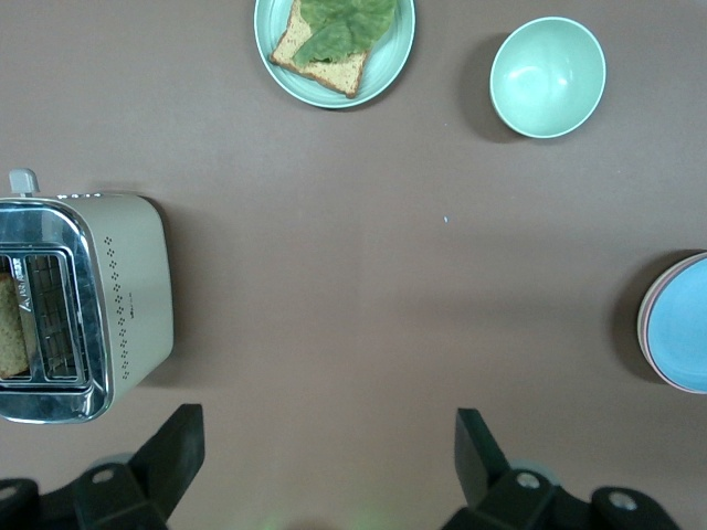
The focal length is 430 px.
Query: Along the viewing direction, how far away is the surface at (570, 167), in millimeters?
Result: 572mm
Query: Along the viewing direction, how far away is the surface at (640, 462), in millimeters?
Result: 651mm
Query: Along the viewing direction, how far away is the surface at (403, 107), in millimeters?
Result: 564mm
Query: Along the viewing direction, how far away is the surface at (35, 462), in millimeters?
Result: 685mm
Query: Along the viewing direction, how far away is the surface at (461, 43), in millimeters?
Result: 546mm
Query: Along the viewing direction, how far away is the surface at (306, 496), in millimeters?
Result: 682mm
